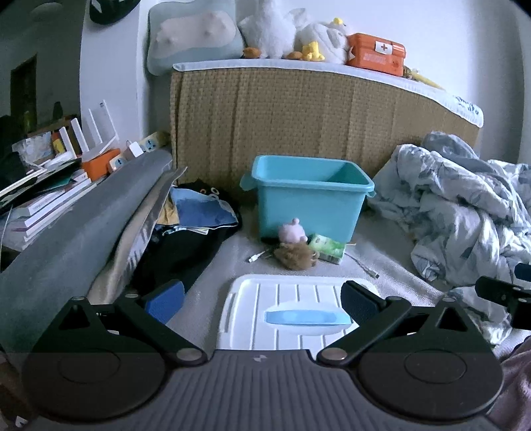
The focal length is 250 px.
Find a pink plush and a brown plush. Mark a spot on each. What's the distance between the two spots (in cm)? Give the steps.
Pink plush: at (290, 232), depth ≈ 48.5 cm
Brown plush: at (297, 256), depth ≈ 46.1 cm
Difference across the image ≈ 4.6 cm
Depth difference = 48.5 - 46.1 = 2.4 cm
Distance = √(difference across the image² + depth difference²) = √(4.6² + 2.4²) = 5.2 cm
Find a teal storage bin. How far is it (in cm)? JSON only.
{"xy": [321, 192], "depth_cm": 48.1}
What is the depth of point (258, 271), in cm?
46.8
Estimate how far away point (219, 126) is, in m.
0.659
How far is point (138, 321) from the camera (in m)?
0.071
